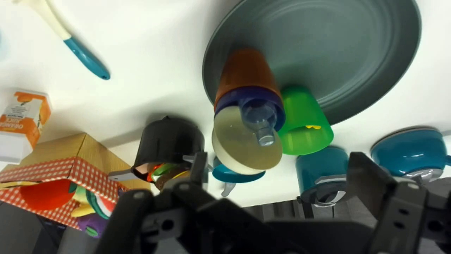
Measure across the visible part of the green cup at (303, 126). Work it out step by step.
Physical size ≈ 10.1 cm
Opposite edges: (293, 86), (311, 154)
Apparent size = √((311 - 293)² + (154 - 86)²) = 70 px
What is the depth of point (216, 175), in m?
0.576
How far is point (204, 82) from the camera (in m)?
0.320
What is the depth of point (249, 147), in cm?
25.4
